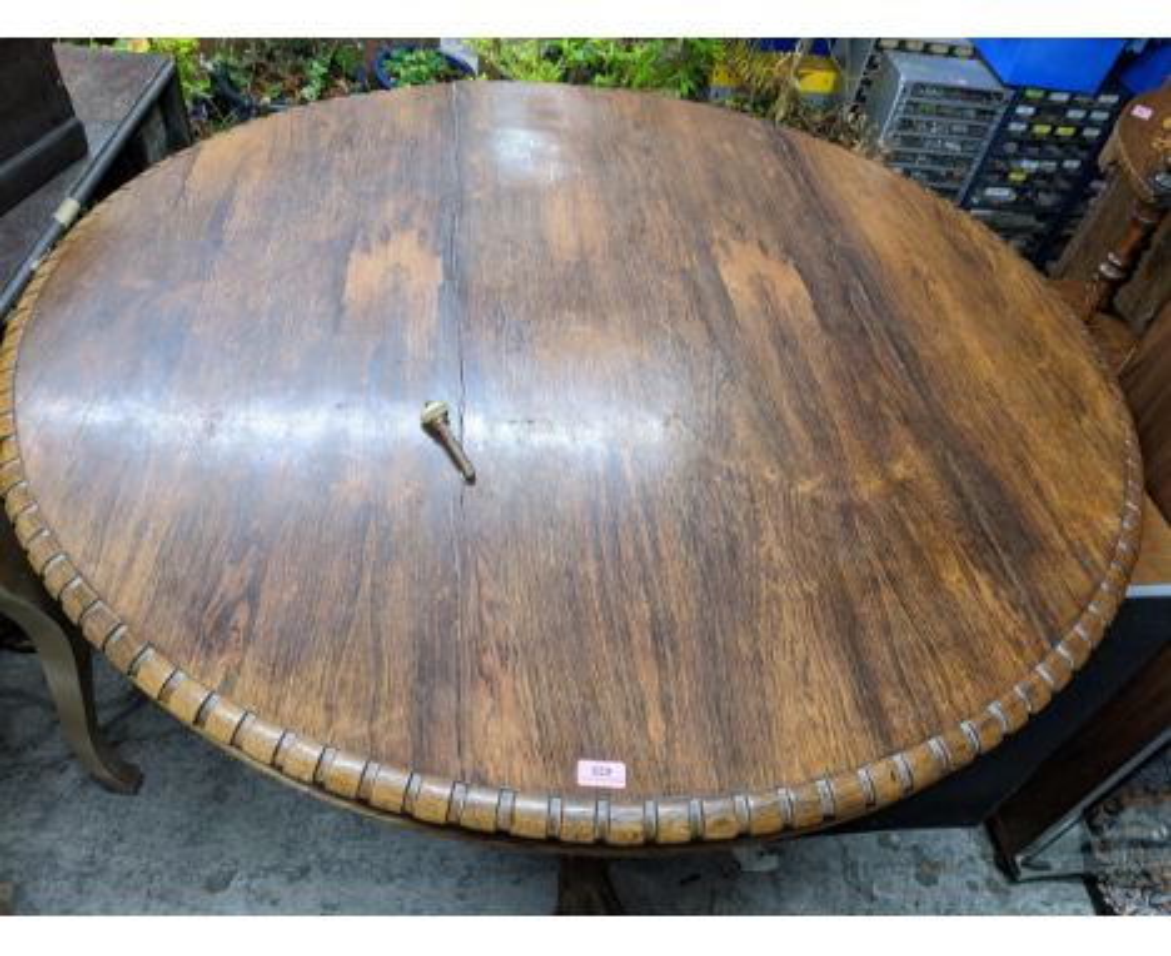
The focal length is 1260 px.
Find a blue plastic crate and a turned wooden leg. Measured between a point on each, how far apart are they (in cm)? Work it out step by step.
Blue plastic crate: pixel (1052, 61), depth: about 238.0 cm
Turned wooden leg: pixel (1122, 259), depth: about 210.8 cm
Gap across the image: about 42.2 cm
Depth gap = 238.0 - 210.8 = 27.2 cm
Straight-line distance = sqrt(gap across the image^2 + depth gap^2) = sqrt(42.2^2 + 27.2^2) = 50.2 cm
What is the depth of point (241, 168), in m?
1.59
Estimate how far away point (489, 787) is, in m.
1.17
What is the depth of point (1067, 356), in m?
1.49
